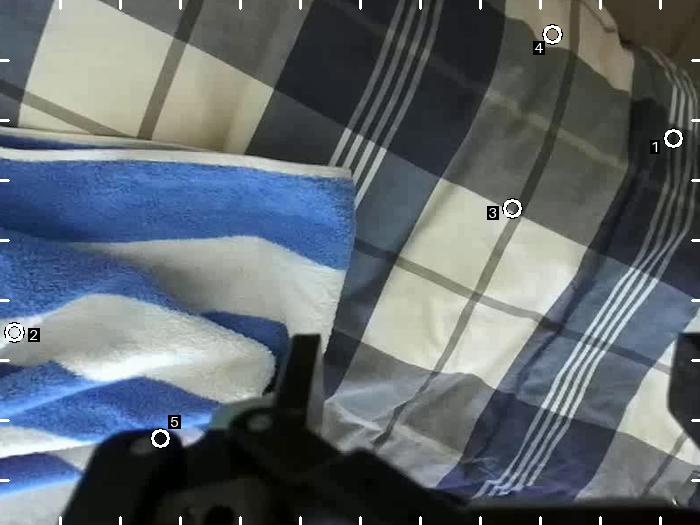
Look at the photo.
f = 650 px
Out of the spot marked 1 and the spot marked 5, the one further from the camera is the spot marked 1.
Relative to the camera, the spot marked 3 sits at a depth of 54 cm.
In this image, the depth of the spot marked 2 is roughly 46 cm.
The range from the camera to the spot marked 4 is 53 cm.
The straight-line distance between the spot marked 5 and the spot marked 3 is 46 cm.
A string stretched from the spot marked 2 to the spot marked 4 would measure 47 cm.
